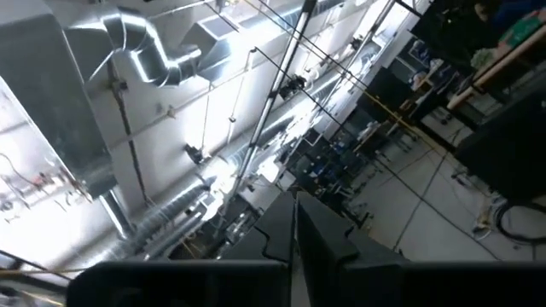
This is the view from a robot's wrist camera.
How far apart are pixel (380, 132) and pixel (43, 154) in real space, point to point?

The Euclidean distance from pixel (380, 132) to pixel (43, 154) measures 4.7 metres.

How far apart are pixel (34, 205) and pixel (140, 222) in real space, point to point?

The Euclidean distance from pixel (34, 205) to pixel (140, 222) measures 1.7 metres.

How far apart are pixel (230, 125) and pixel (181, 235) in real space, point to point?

The Euclidean distance from pixel (230, 125) to pixel (181, 235) measures 2.1 metres.

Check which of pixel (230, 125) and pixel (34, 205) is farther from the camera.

When pixel (230, 125) and pixel (34, 205) are compared by camera distance, the farther is pixel (230, 125).

